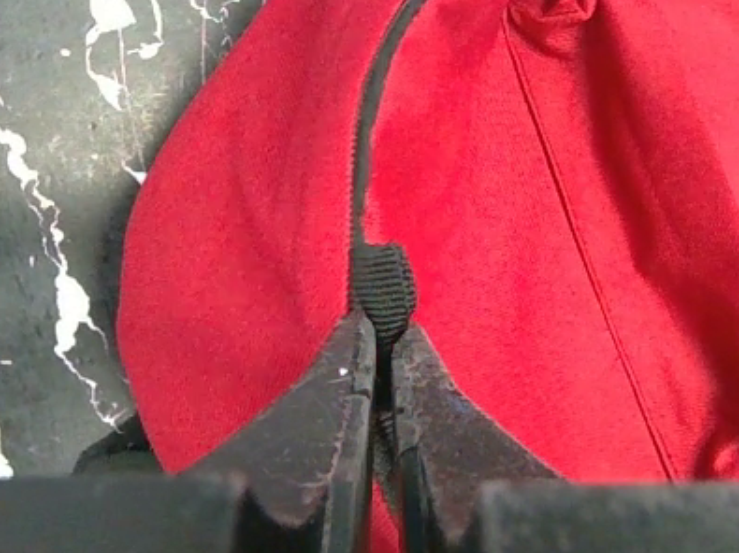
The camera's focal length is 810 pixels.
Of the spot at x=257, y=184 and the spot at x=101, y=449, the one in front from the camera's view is the spot at x=257, y=184.
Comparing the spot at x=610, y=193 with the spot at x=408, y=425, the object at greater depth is the spot at x=610, y=193.
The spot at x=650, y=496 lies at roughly 3.3 centimetres from the camera.
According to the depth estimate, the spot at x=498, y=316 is 29.8 centimetres from the camera.
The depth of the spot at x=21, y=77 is 27.9 centimetres.
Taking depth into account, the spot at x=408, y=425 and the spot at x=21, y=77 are 23.9 centimetres apart.
